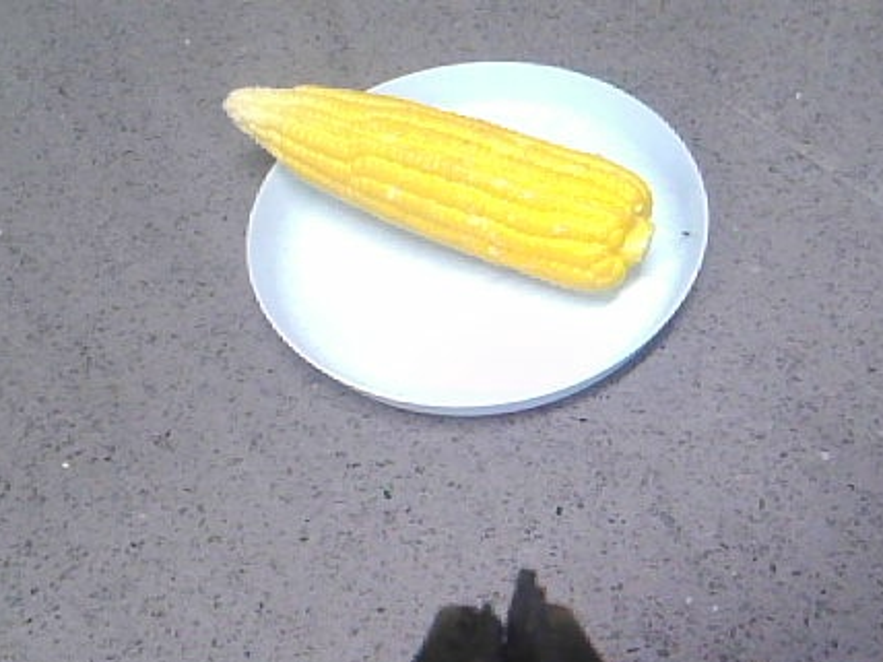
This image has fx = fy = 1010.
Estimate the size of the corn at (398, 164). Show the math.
Actual size ≈ 18.0 cm
Opposite edges: (230, 114), (649, 241)
Apparent size = √((649 − 230)² + (241 − 114)²) = 438 px
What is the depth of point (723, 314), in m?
0.393
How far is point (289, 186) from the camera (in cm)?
42.5
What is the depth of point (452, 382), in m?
0.377
